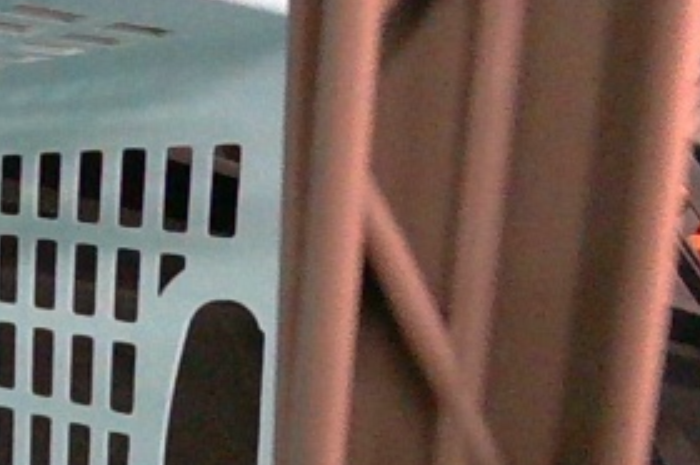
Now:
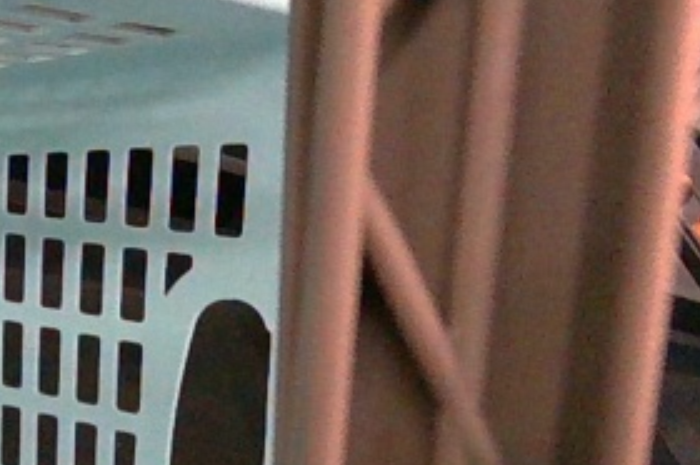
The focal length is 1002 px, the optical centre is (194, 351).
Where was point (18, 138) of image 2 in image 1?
[11, 139]
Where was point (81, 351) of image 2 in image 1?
[74, 351]
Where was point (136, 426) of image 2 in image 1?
[129, 427]
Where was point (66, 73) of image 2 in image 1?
[67, 72]
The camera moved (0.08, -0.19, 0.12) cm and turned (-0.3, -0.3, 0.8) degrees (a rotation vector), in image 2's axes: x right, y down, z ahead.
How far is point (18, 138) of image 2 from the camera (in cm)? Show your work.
In image 1: (11, 139)
Lens distortion: small
With the camera's turn undone = (11, 139) rotated by (0.3, 0.3, -0.8) degrees = (13, 136)
Parallax in x = 13 - 18 = -5 px, too small to triangulate
Depth ≈ 30.3 cm
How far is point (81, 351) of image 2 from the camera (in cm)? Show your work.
In image 1: (74, 351)
Lens distortion: small
With the camera's turn undone = (74, 351) rotated by (0.3, 0.3, -0.8) degrees = (79, 347)
Parallax in y = 347 - 351 = -4 px, too small to triangulate
Depth ≈ 30.5 cm
